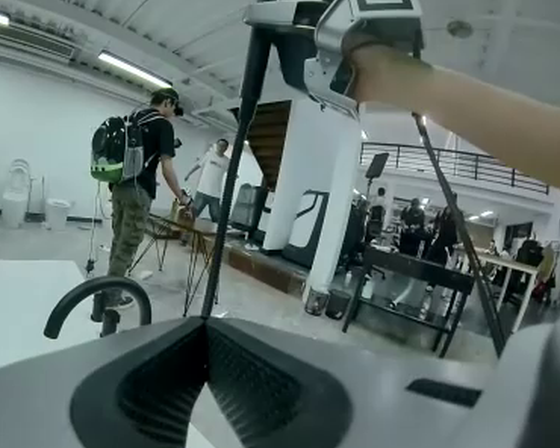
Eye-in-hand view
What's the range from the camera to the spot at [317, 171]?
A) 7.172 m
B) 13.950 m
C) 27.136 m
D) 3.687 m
D
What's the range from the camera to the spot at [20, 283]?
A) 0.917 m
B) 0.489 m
B
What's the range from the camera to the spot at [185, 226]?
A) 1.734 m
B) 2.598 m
A
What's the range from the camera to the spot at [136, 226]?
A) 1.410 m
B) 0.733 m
A
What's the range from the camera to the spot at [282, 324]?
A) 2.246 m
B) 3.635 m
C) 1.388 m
A
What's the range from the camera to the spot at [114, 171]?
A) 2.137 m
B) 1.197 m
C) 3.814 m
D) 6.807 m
B
